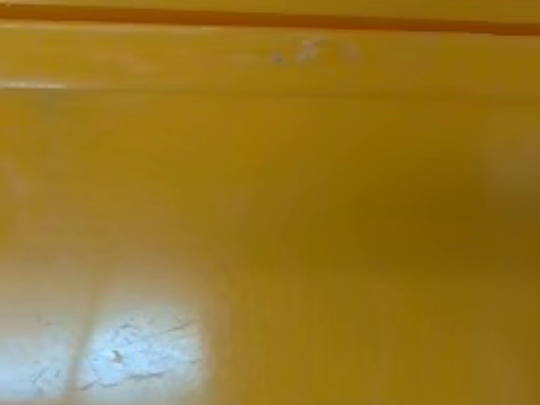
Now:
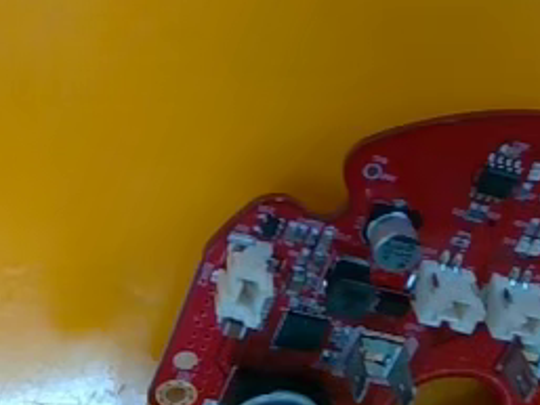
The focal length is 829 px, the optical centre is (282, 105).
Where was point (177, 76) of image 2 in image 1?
out of view
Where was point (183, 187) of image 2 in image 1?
out of view
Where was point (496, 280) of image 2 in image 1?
out of view
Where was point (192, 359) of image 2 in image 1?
out of view
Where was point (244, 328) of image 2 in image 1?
out of view
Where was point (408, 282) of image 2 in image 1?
out of view
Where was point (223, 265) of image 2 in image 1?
out of view
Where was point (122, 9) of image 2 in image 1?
out of view
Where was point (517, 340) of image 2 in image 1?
out of view
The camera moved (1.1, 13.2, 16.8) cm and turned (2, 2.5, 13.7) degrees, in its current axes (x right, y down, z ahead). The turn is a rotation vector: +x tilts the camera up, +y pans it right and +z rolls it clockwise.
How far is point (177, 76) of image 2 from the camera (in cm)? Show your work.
In image 1: out of view, so can't triangulate
Estimated depth ≈ 11.2 cm
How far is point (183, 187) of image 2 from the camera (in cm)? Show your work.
In image 1: out of view, so can't triangulate
Estimated depth ≈ 11.7 cm
